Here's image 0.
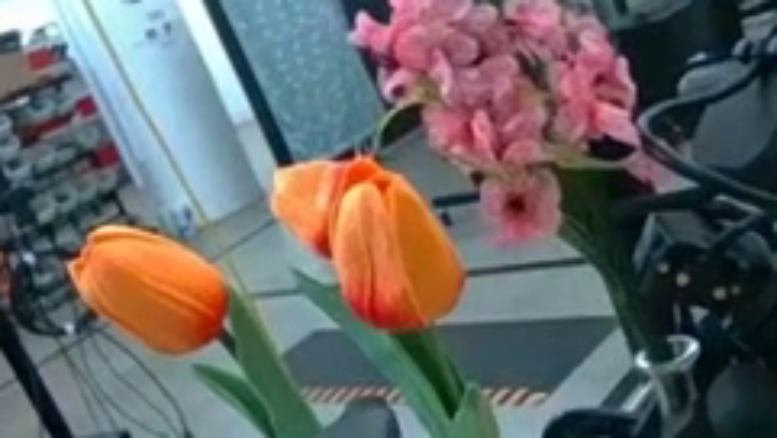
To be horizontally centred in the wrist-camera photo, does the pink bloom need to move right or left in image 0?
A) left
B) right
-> A
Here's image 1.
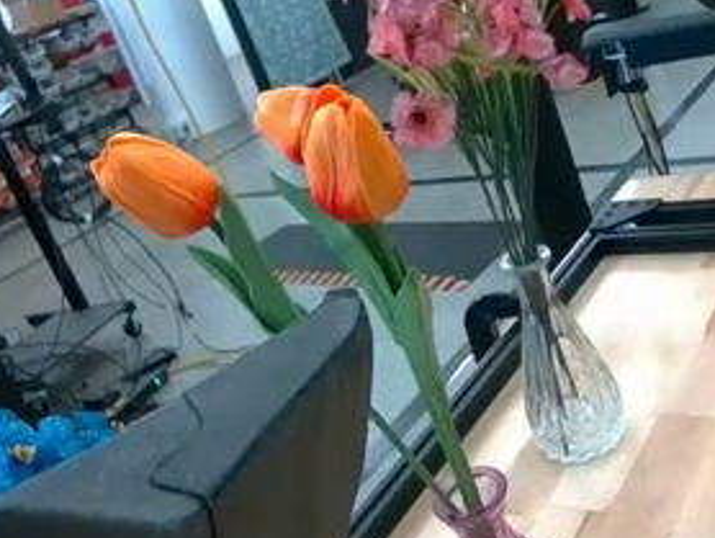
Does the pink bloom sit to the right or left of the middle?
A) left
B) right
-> B
